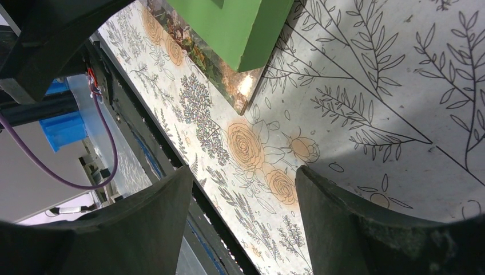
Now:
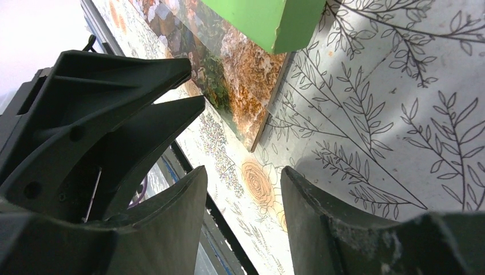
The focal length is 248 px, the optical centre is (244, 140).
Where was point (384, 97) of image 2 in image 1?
[398, 27]
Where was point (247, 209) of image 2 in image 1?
[232, 175]
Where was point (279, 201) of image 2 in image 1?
[270, 161]
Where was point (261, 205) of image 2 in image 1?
[247, 169]
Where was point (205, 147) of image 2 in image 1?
[186, 114]
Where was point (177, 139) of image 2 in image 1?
[152, 109]
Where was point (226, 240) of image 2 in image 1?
[204, 214]
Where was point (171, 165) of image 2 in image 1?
[143, 140]
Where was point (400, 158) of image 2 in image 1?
[408, 93]
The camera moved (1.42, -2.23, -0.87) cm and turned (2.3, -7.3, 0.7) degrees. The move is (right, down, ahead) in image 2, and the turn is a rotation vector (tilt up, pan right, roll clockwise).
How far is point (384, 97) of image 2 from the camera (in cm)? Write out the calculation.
Match in image 1: (398, 27)
Lens distortion: small
With the camera's turn undone = (398, 27) rotated by (-2.3, 7.3, -0.7) degrees = (441, 27)
Parallax in y = 27 − 97 = -70 px
Pixels from centre = 27 − 140 = -113 px
Depth = (focal length × move down − pixels from centre × move ahead) ÷ parallax = (248 × (-2.23) − (-113) × (-0.87)) ÷ (-70) = (-553.04 − 98.31) ÷ (-70) = -651.35 ÷ (-70) = 9.3 cm
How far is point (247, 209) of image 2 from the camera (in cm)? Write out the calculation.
Match in image 1: (232, 175)
Lens distortion: small
With the camera's turn undone = (232, 175) rotated by (-2.3, 7.3, -0.7) degrees = (264, 185)
Parallax in y = 185 − 209 = -24 px
Pixels from centre = 185 − 140 = 45 px
Depth = (focal length × move down − pixels from centre × move ahead) ÷ parallax = (248 × (-2.23) − 45 × (-0.87)) ÷ (-24) = (-553.04 − (-39.15)) ÷ (-24) = -513.89 ÷ (-24) = 21.4 cm
